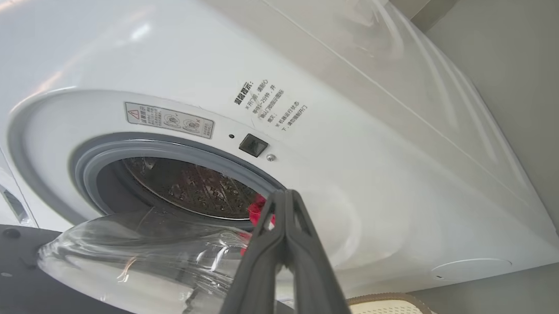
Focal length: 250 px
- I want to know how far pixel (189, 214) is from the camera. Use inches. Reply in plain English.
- The z-distance from the camera to pixel (189, 214) is 19.6 in.
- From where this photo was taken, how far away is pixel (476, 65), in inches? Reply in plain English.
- In this image, the depth of pixel (476, 65) is roughly 20.8 in.
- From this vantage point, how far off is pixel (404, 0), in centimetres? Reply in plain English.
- The z-distance from the camera to pixel (404, 0) is 66.8 cm.
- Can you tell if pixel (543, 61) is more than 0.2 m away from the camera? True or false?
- true
